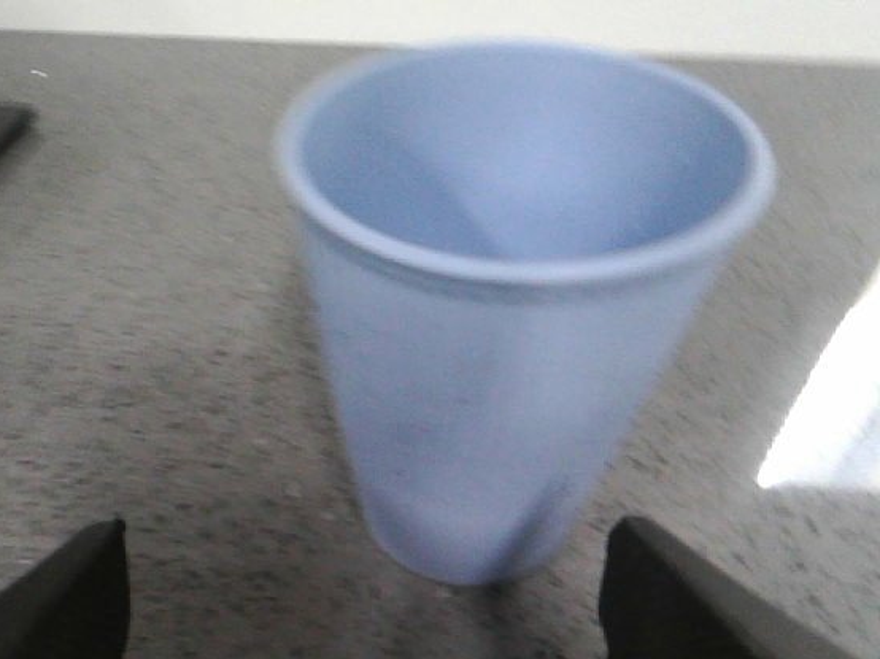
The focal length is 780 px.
Alignment to the pale blue ribbed cup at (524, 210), two components please: lateral and vertical.
A) 3.5 centimetres to the right, 4.1 centimetres up B) 3.5 centimetres to the right, 4.1 centimetres down C) 3.5 centimetres to the left, 4.1 centimetres up D) 3.5 centimetres to the left, 4.1 centimetres down
A
Teleop check — nudging the hand 4 centimetres forward, would it still be short of the pale blue ribbed cup?
A) Yes B) No
A
